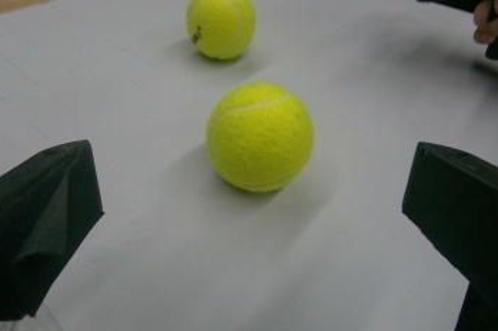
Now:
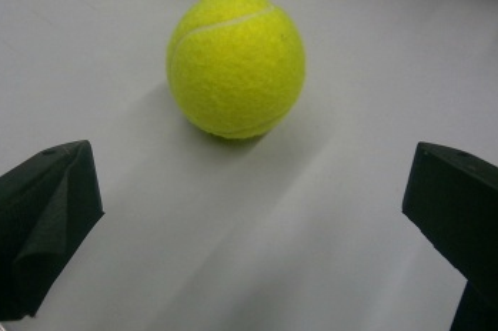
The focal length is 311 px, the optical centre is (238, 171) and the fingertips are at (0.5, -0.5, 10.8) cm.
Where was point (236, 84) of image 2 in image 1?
[262, 149]
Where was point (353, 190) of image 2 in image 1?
[355, 237]
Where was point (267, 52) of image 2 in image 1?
[286, 126]
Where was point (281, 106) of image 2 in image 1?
[296, 166]
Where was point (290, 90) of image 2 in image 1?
[302, 154]
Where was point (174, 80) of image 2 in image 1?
[213, 145]
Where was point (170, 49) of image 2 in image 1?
[211, 122]
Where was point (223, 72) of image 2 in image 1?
[253, 139]
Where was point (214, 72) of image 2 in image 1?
[246, 139]
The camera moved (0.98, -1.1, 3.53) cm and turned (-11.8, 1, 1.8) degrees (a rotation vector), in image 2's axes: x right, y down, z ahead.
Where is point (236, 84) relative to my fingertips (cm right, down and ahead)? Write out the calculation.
Match in image 1: (262, 149)
Lens distortion: small
Without the rotation = (262, 149) rotated by (11.8, -1, -1.8) degrees = (256, 82)
Disparity in x = 256 - 236 = 20 px
Pixels from centre = 256 - 238 = 18 px
Depth = (focal length * move right - pixels from centre * move ahead) / disparity = (311 * 0.98 - 18 * 3.53) / 20 = (304.78 - 63.54) / 20 = 241.24 / 20 = 12.1 cm
Right of the camera = (x - centre x) * depth / focal length = (236 - 238) * 12.1 / 311 = -0.1 cm
Down from the camera = (y - centre y) * depth / focal length = (84 - 171) * 12.1 / 311 = -3.4 cm
Offset = (right, down, depth) - fingertips = (-0.1, -3.4, 12.1) - (0.5, -0.5, 10.8) = (-0.6, -2.9, 1.3) cm
Would the fingertips close on that exact spot? no
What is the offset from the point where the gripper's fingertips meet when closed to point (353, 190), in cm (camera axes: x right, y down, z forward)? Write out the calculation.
Match in image 1: (355, 237)
Lens distortion: small
Without the rotation = (355, 237) rotated by (11.8, -1, -1.8) degrees = (347, 168)
Disparity in y = 168 - 190 = -22 px
Pixels from centre = 168 - 171 = -3 px
Depth = (focal length * move down - pixels from centre * move ahead) / disparity = (311 * (-1.1) - (-3) * 3.53) / (-22) = (-342.1 - (-10.59)) / (-22) = -331.51 / (-22) = 15.1 cm
Right of the camera = (x - centre x) * depth / focal length = (353 - 238) * 15.1 / 311 = 5.6 cm
Down from the camera = (y - centre y) * depth / focal length = (190 - 171) * 15.1 / 311 = 0.9 cm
Offset = (right, down, depth) - fingertips = (5.6, 0.9, 15.1) - (0.5, -0.5, 10.8) = (5.1, 1.4, 4.3) cm
Would the fingertips close on that exact spot? no
